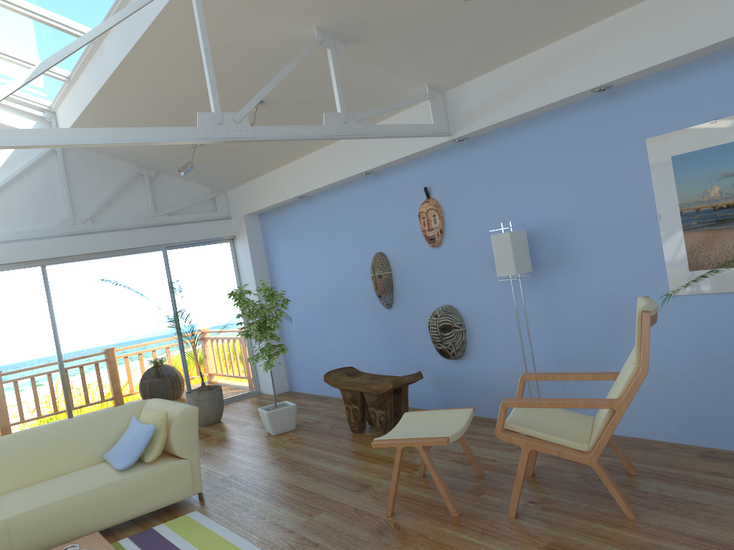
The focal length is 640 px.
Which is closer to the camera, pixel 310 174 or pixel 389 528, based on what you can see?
pixel 389 528

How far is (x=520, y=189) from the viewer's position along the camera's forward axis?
4536mm

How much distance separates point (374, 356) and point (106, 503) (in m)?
2.96

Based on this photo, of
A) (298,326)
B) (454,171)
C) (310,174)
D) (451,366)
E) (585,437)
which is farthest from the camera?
(298,326)

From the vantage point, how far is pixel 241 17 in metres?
4.09

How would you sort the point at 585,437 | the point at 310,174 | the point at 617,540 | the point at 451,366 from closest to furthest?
the point at 617,540 < the point at 585,437 < the point at 451,366 < the point at 310,174

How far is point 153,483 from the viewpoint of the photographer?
13.3ft

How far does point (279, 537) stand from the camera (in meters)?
3.49

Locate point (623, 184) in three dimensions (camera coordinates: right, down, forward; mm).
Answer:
(1575, -557, 3908)

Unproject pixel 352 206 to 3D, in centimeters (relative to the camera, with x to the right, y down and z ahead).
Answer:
(-14, -67, 618)

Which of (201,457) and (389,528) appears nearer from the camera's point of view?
(389,528)

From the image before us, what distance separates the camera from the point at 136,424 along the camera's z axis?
4.38 m

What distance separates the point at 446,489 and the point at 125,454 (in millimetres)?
2112

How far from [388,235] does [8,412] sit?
13.8ft

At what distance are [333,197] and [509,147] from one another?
7.55 feet

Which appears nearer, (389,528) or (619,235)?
(389,528)

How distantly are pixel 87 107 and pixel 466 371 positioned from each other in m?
4.18

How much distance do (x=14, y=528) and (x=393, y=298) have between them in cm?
342

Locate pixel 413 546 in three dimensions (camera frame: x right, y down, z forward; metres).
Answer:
(0.23, 1.33, 3.12)

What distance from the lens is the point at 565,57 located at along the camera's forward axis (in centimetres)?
387

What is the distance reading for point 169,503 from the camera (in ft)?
13.5

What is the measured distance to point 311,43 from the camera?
13.3 feet

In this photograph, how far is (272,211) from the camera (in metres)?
7.45
